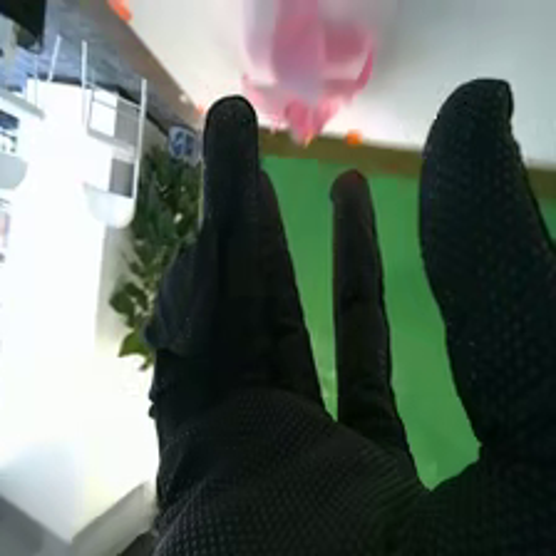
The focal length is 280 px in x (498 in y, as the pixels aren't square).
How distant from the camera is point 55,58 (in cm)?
230.1

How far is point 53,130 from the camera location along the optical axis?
2.585 meters

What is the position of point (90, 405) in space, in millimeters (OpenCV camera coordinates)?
(-1719, 662, 2514)

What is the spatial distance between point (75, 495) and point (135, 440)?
0.619 m

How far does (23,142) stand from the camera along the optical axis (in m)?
2.631

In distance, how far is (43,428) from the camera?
2.511 meters

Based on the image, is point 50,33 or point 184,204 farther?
point 184,204

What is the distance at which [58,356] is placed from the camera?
8.250 feet

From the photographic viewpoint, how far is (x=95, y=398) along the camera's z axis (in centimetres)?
255.4

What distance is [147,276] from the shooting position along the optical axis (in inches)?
112.23

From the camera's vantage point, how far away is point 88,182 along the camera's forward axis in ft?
7.987

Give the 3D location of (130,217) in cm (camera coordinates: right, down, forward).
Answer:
(-134.4, -29.5, 249.5)

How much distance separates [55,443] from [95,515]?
0.518 metres

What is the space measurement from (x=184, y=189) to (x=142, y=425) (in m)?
1.538

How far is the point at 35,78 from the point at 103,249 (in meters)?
1.087

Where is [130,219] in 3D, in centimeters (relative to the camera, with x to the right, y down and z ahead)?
(-135.3, -28.5, 251.2)

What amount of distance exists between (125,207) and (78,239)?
1.624 ft

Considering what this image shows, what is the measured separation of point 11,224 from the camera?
8.647 feet

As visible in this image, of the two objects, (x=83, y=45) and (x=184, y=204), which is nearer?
(x=83, y=45)

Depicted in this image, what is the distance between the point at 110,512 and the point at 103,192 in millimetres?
1774
